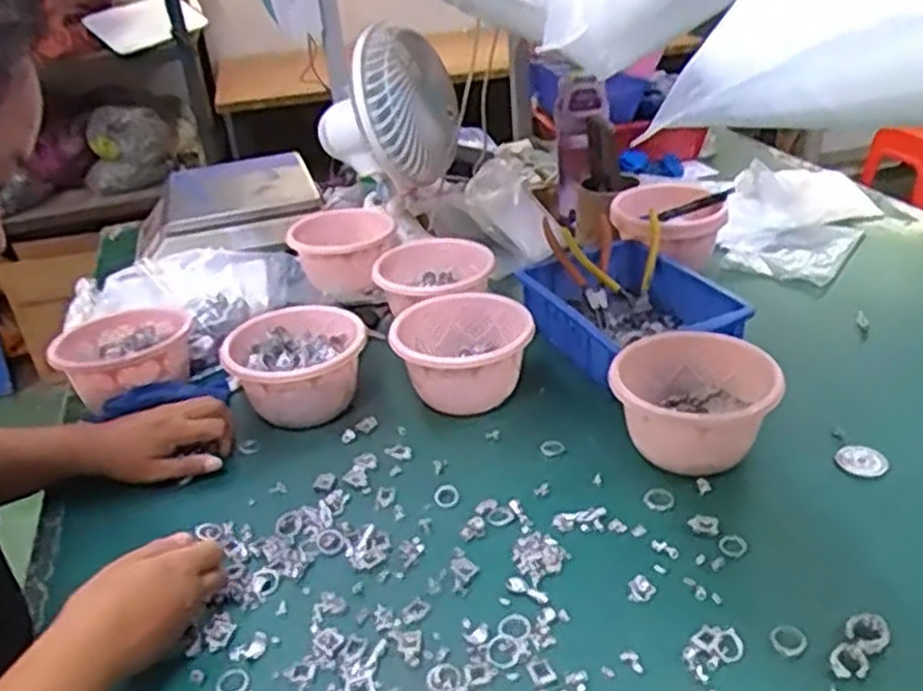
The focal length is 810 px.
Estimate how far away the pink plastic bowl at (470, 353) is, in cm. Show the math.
Edges: (388, 334), (535, 334)
True size ≈ 16.0 cm
Size in pixels = 535 - 388 = 147 px
Distance = focal length × true size / size in pixels = 810 × 16.0 / 147 = 88.2 cm
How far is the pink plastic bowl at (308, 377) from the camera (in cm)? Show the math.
Edges: (219, 349), (364, 349)
True size ≈ 15.8 cm
Size in pixels = 364 - 219 = 145 px
Distance = focal length × true size / size in pixels = 810 × 15.8 / 145 = 88.3 cm
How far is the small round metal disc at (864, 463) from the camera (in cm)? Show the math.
Edges: (833, 457), (889, 466)
True size ≈ 5.2 cm
Size in pixels = √((889 - 833)² + (466 - 457)²) = 57 px
Distance = focal length × true size / size in pixels = 810 × 5.2 / 57 = 73.9 cm
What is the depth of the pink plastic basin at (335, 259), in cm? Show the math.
Edges: (286, 242), (399, 242)
True size ≈ 15.6 cm
Size in pixels = 399 - 286 = 113 px
Distance = focal length × true size / size in pixels = 810 × 15.6 / 113 = 111.8 cm
